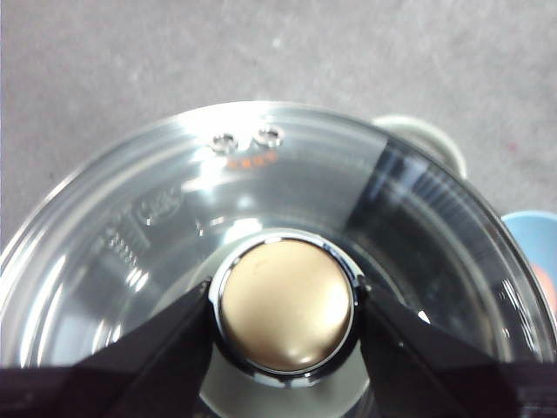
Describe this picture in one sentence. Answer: A close view from above shows a clear lid with a metal rim, with a grey surface and a few other items partly visible behind it.
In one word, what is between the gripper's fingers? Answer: Knob
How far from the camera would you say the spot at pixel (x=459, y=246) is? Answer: approximately 7.9 inches
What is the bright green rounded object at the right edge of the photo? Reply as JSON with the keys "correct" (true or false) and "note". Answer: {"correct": false, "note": "The rounded object at the right edge is light blue, not green."}
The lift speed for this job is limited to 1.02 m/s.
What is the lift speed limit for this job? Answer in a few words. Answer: 1.02 m/s
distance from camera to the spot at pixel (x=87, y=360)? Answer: approximately 2.5 inches
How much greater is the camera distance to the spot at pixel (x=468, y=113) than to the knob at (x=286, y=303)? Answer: approximately 12.0 inches
